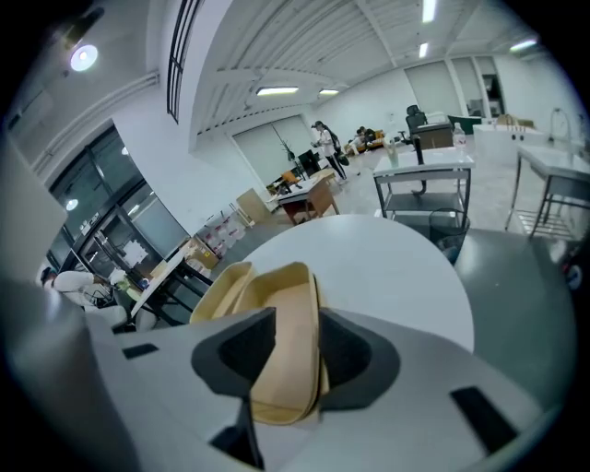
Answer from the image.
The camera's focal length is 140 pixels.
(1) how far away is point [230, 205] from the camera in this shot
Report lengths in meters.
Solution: 3.081 m
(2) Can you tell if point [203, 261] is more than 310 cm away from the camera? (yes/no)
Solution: no
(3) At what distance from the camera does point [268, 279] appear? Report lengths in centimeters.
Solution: 21.4 cm
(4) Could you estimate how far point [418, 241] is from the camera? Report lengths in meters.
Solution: 0.180 m
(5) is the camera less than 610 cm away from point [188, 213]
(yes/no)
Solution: yes
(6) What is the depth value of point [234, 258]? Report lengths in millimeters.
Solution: 2344 mm
